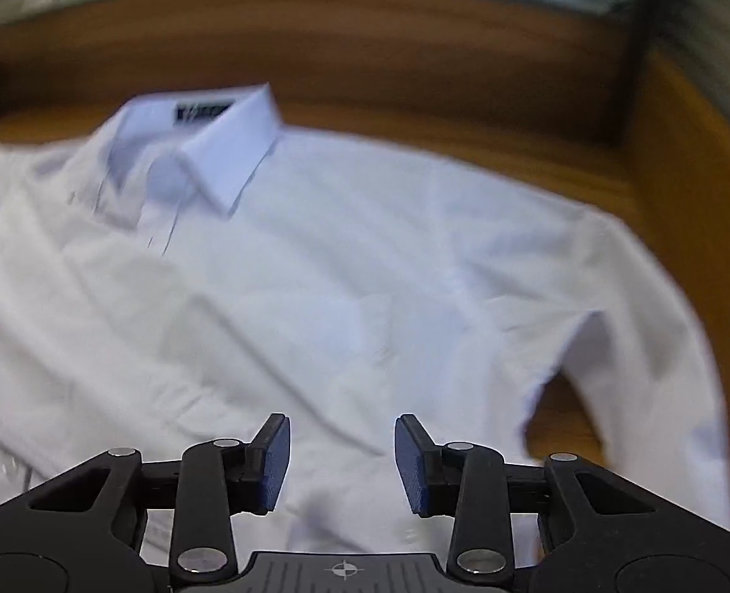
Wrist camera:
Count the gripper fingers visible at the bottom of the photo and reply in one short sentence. There are two gripper fingers.
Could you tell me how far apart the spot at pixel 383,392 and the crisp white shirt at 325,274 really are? roughly 7.9 centimeters
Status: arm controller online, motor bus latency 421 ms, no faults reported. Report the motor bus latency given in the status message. 421 ms
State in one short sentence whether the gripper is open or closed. The gripper is open.
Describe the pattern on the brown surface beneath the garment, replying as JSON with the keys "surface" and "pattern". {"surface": "brown", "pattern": "wood grain"}
